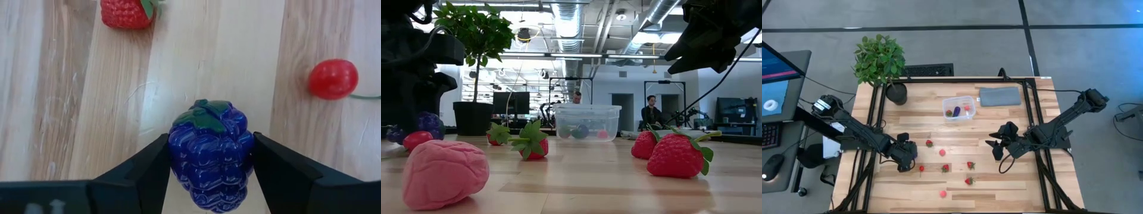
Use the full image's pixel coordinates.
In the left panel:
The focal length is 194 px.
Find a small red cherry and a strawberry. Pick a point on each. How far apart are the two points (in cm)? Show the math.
Small red cherry: pixel (332, 78), depth ≈ 11.0 cm
Strawberry: pixel (126, 12), depth ≈ 11.2 cm
Gap in the image plane ≈ 12.6 cm
Depth gap = 11.2 - 11.0 = 0.2 cm
Total distance = sqrt(gap in the image plane^2 + depth gap^2) = sqrt(12.6^2 + 0.2^2) = 12.6 cm
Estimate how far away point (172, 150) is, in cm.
9.2
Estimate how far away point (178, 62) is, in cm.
13.4
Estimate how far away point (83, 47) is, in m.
0.136
